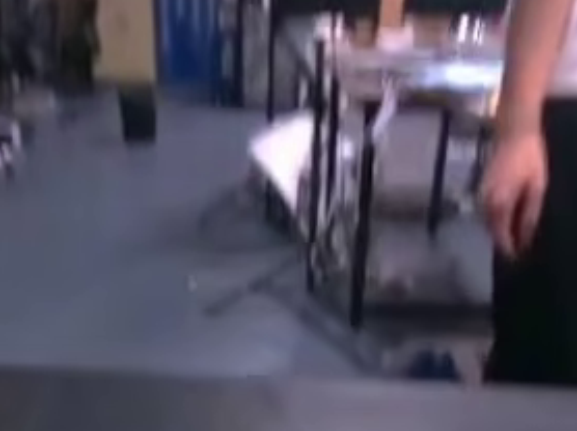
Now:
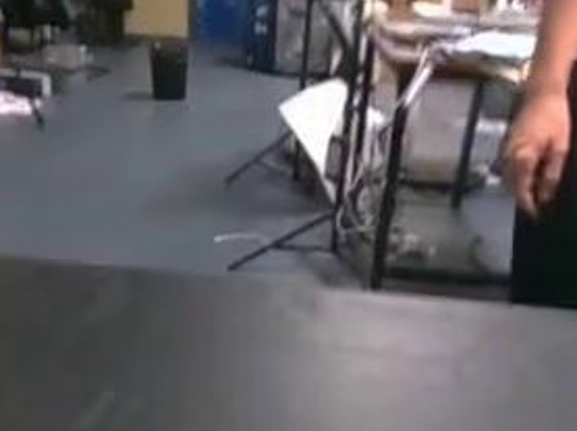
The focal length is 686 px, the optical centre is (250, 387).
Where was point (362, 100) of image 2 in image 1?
[330, 136]
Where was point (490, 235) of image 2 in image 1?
[469, 259]
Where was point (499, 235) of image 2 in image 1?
[477, 261]
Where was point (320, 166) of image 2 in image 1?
[292, 204]
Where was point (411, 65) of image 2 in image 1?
[377, 101]
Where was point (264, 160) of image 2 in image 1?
[236, 198]
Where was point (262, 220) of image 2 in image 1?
[236, 260]
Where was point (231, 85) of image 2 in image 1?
[200, 124]
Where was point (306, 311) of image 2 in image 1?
[264, 414]
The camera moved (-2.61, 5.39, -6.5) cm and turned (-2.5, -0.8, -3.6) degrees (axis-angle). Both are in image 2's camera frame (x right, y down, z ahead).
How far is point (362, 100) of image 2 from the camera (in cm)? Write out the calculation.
Match in image 1: (330, 136)
Lens distortion: small
With the camera's turn undone = (330, 136) rotated by (2.5, 0.8, 3.6) degrees = (358, 107)
Parallax in y = 107 − 100 = 7 px, too small to triangulate
Depth by eye ≈ 223.0 cm
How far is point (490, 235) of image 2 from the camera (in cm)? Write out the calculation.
Match in image 1: (469, 259)
Lens distortion: small
With the camera's turn undone = (469, 259) rotated by (2.5, 0.8, 3.6) degrees = (490, 242)
Parallax in y = 242 − 235 = 7 px, too small to triangulate
Depth by eye ≈ 290.8 cm
